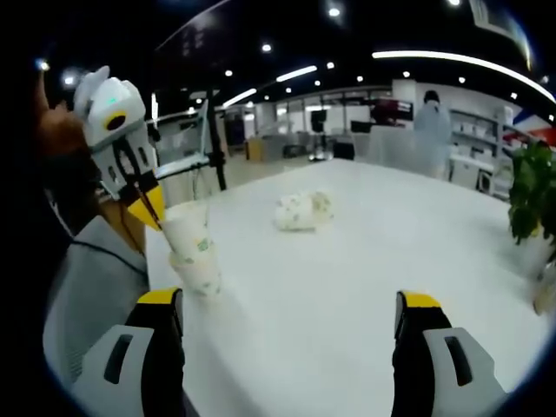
[INFO] the standing cup at pixel [198, 271] / the bench at pixel [364, 261] distance (m): 0.3
[INFO] camera range gap the bench at pixel [364, 261] over the held cup at pixel [189, 233] (m): 0.1
[INFO] the standing cup at pixel [198, 271] depth estimate (m): 0.2
[INFO] Euclidean the held cup at pixel [189, 233]–the surface at [158, 267] (m): 0.2
[INFO] camera range to the surface at [340, 99] (m): 4.7
[INFO] the surface at [253, 145] distance from viewpoint (m): 5.2
[INFO] distance from the surface at [340, 99] to the surface at [253, 145] (m): 3.1
[INFO] closer to camera (the surface at [158, 267] vs the surface at [201, 91]): surface at [158, 267]
